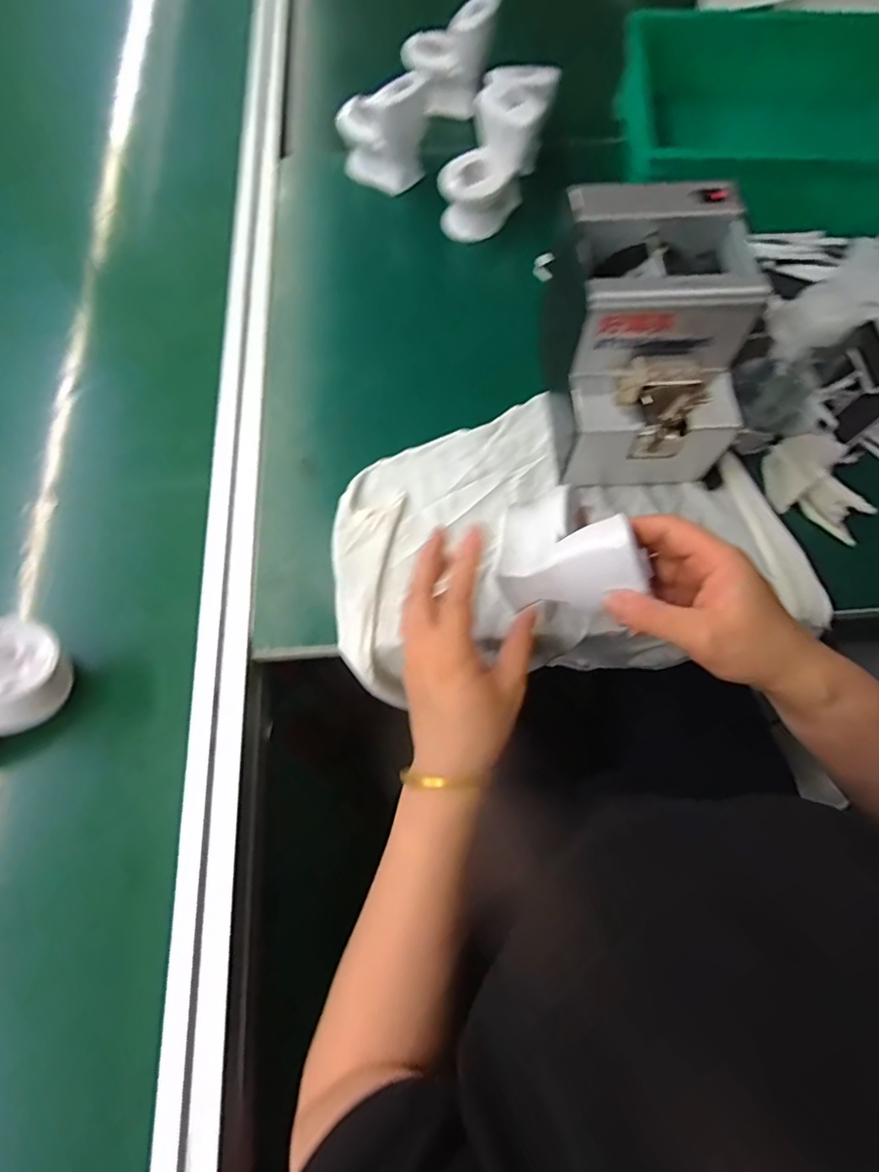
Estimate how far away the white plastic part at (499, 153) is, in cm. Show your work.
Edge pixels: (525, 66), (459, 242)
Physical size ≈ 19.9 cm
Size in the image = √((525 − 459)² + (242 − 66)²) = 188 px
Focal length ≈ 540 px
Depth = focal length × physical size / size in the image = 540 × 19.9 / 188 = 57.2 cm
